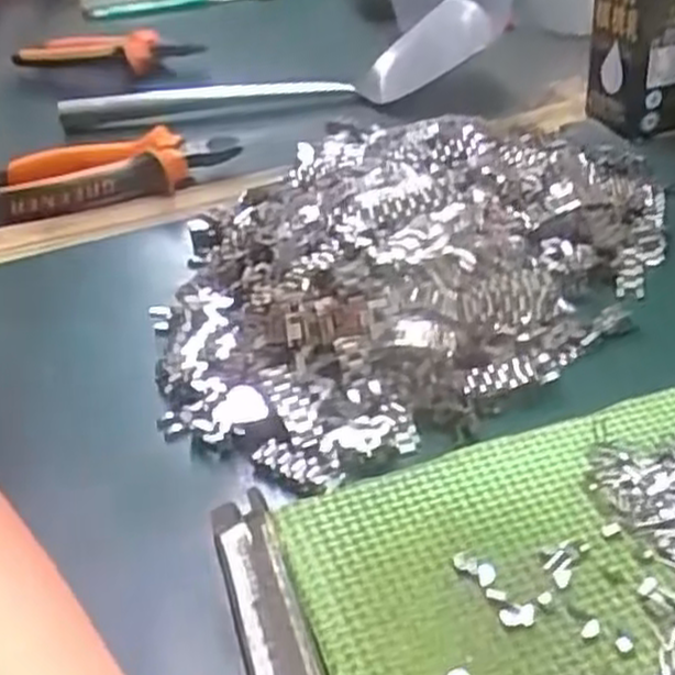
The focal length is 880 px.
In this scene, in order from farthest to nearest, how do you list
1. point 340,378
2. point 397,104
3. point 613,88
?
point 397,104 → point 613,88 → point 340,378

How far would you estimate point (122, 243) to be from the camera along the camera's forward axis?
50.9 cm

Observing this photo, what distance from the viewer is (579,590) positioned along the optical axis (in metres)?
0.277

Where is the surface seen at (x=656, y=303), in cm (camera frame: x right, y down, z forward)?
(15.4, -1.6, 41.9)

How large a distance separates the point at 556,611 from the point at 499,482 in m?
0.057

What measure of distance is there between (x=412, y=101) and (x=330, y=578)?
0.412m

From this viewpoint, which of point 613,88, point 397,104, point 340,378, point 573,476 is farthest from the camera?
point 397,104

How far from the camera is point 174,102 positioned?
64.5 cm

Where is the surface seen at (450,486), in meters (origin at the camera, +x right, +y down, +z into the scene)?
(0.041, 0.054, 0.318)

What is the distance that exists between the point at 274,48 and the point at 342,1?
86 millimetres

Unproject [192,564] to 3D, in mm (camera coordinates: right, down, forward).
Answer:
(-51, 80, 313)

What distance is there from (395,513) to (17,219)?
341 mm

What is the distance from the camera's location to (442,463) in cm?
32.8

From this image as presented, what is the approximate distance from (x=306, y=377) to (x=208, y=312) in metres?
0.083

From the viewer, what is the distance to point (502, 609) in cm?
27.2

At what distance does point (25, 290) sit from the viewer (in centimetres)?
49.2

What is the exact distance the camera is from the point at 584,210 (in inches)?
17.40

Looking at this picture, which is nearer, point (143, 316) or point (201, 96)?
point (143, 316)

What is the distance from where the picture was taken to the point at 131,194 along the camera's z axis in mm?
540

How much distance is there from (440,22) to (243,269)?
338 mm

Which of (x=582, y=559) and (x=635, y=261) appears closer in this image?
(x=582, y=559)

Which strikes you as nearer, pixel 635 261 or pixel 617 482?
pixel 617 482

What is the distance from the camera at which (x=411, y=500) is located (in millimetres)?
314
